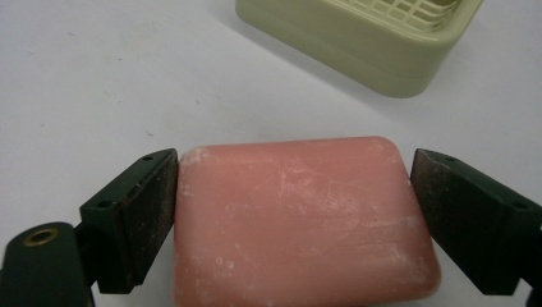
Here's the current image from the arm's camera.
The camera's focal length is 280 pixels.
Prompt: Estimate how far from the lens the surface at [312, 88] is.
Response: 14.3 cm.

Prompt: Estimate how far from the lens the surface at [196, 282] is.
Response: 6.4 cm.

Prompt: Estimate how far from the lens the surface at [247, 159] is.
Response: 7.8 cm.

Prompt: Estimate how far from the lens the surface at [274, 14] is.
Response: 14.9 cm.

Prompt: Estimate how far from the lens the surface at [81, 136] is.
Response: 12.6 cm.

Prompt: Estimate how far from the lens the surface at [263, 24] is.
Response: 15.8 cm.

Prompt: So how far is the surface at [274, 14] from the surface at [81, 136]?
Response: 11.3 cm.

